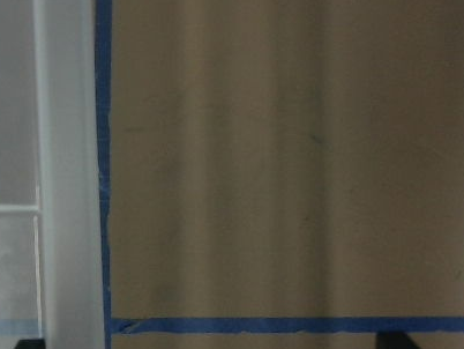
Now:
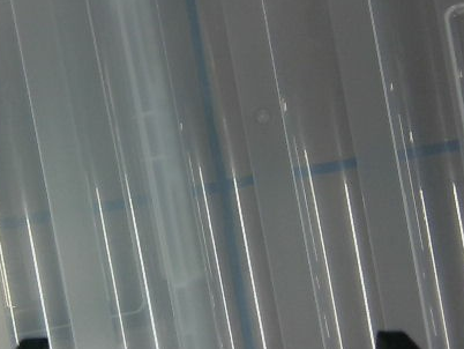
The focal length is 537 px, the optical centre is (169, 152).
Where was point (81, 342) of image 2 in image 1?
out of view
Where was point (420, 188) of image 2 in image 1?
out of view
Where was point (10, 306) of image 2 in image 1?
out of view
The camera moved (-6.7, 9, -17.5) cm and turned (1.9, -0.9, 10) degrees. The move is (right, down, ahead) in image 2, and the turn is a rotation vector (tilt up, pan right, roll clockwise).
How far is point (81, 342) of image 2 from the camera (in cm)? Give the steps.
In image 1: out of view, so can't triangulate
Estimated depth ≈ 49.9 cm
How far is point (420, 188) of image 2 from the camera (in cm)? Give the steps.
In image 1: out of view, so can't triangulate
Estimated depth ≈ 50.5 cm
